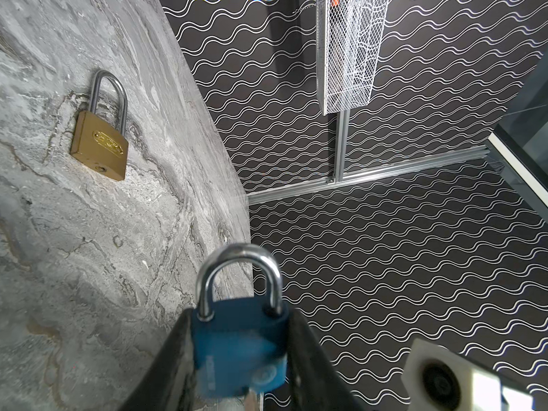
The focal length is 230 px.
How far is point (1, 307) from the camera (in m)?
0.142
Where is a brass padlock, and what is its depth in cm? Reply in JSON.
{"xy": [100, 144], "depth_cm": 22.4}
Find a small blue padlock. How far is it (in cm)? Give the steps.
Pixel: (239, 327)
Edges: (192, 323), (288, 315)
Size in pixels = sqrt((288 - 192)**2 + (323 - 315)**2) = 96 px
Actual size ~ 3.5 cm
Depth = focal length * actual size / size in pixels = 230 * 3.5 / 96 = 8.4 cm
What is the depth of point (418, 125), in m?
0.795
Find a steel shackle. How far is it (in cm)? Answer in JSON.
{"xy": [232, 253], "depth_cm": 7.8}
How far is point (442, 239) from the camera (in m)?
0.757
